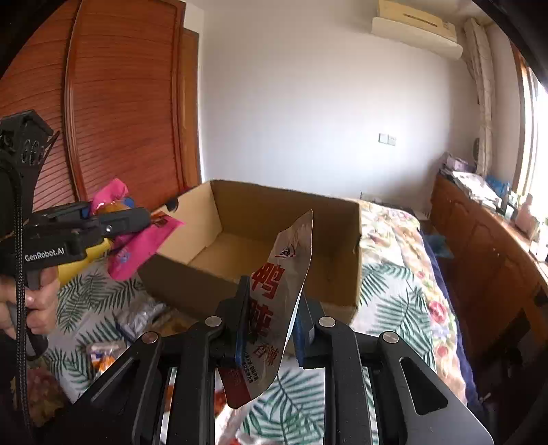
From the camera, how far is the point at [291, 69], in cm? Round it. About 152 centimetres
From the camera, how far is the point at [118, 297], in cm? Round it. About 29 centimetres
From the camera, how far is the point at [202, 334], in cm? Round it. About 7 centimetres
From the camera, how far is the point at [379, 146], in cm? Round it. About 163 centimetres
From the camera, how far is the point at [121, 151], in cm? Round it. About 78 centimetres
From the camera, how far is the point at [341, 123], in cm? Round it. About 165 centimetres
